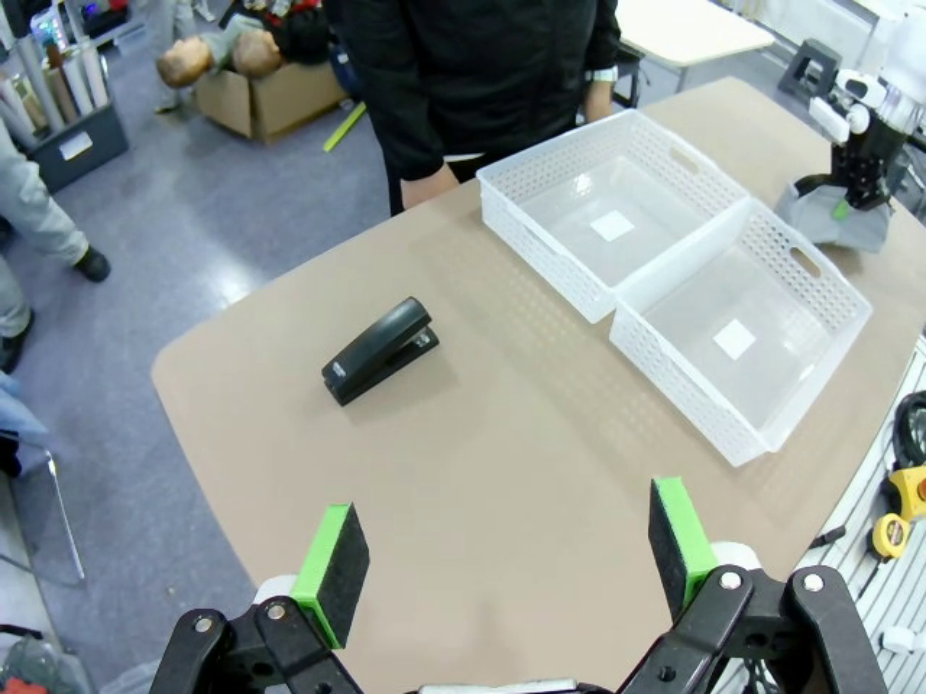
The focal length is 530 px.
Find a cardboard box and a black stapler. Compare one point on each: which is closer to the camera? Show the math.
Cardboard box: pixel (262, 109), depth ≈ 194.5 cm
Black stapler: pixel (400, 336), depth ≈ 47.8 cm
Depths: 47.8 < 194.5
Answer: black stapler
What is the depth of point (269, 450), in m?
0.467
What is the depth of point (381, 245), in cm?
60.3
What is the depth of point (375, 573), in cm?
41.5
